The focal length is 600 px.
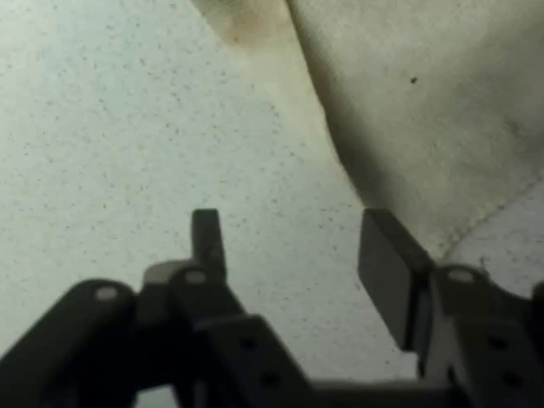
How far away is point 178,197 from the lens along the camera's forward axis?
0.986 feet

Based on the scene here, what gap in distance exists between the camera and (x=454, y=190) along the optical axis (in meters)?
0.27

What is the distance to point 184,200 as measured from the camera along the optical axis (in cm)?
30.1

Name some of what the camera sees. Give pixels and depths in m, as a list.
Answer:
- towel (469, 12): 0.219 m

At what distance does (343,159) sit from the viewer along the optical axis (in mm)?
267

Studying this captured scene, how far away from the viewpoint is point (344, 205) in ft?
0.93

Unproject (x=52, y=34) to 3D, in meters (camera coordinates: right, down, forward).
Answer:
(-0.098, -0.076, 0.256)

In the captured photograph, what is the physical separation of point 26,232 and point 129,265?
0.220 ft

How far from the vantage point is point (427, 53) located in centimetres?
23.1

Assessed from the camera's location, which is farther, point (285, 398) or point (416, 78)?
point (416, 78)

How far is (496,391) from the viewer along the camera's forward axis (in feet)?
0.30

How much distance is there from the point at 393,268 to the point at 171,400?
0.32 meters

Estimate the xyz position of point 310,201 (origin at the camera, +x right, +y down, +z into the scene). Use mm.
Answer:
(17, -1, 286)

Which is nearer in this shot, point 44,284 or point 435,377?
point 435,377

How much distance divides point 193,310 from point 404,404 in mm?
39

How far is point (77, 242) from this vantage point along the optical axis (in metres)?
0.34

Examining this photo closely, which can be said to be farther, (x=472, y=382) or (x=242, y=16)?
(x=242, y=16)

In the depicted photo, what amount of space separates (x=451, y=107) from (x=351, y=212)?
0.218ft
